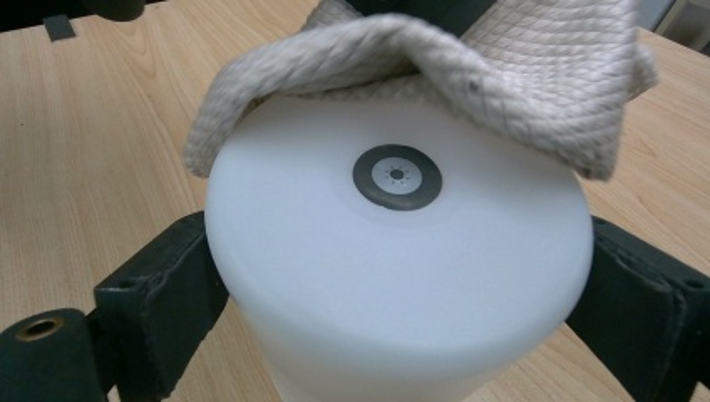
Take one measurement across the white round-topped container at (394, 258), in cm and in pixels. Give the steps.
Physical size ≈ 7.2 cm
Edges: (210, 249), (593, 249)
Size in pixels = 593 - 210 = 383 px
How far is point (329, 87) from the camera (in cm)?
7.8
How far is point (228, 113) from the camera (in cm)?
7.7
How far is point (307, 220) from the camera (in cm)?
6.6
